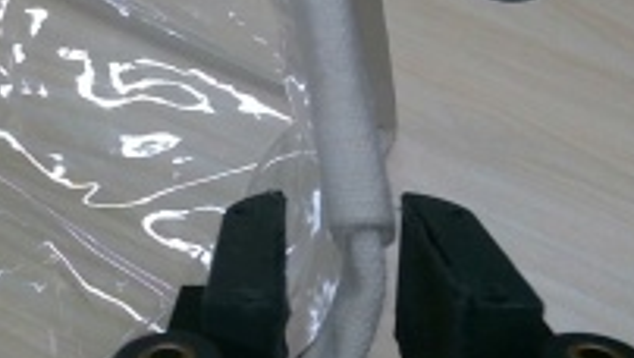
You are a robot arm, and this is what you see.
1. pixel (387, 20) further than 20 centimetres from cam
yes
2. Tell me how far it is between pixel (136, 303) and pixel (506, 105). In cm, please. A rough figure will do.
approximately 17 centimetres
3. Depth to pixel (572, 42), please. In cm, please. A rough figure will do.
approximately 31 centimetres
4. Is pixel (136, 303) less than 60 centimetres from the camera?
yes
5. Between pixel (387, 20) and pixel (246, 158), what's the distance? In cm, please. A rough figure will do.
approximately 9 centimetres
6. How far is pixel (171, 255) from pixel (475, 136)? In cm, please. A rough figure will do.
approximately 13 centimetres
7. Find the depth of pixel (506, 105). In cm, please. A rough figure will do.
approximately 29 centimetres
